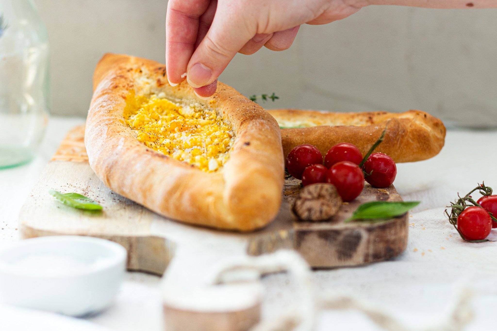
(1) Width of the walnut located at (x=317, y=203) please. I need it in m.
Solution: 0.037 m.
(2) I'm wondering whether the cherry tomato located at (x=346, y=179) is less wide than 0.01 m. Return a boolean.
Solution: False
